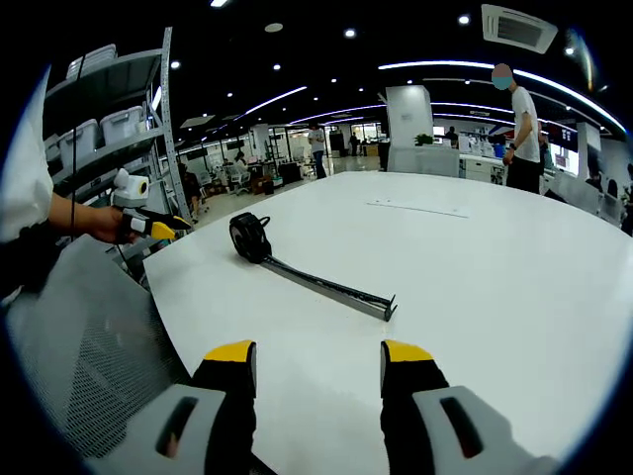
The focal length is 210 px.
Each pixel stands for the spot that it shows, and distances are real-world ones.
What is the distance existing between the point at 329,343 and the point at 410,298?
0.380 feet

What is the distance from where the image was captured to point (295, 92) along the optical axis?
4299 mm

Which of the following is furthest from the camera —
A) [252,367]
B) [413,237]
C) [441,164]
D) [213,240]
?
[441,164]

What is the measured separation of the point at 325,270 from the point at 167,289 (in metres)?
0.309

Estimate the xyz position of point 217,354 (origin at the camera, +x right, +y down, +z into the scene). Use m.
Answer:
(-0.050, 0.054, 0.083)

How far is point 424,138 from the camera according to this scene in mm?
2905

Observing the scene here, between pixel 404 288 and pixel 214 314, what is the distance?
262 mm

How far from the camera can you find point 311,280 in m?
0.291

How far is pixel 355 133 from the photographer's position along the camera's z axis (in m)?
5.328

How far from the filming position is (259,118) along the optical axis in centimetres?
523.8

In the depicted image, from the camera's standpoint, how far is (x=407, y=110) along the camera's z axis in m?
4.405

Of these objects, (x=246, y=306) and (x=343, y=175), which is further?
(x=343, y=175)

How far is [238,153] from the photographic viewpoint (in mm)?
5028

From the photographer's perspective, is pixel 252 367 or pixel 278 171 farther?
pixel 278 171

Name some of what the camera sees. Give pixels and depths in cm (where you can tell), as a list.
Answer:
- hook (390, 307)
- case (251, 237): 35.7 cm

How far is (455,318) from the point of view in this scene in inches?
7.51

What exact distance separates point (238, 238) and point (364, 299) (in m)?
0.260

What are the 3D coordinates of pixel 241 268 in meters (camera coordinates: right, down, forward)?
(-0.143, 0.045, 0.361)
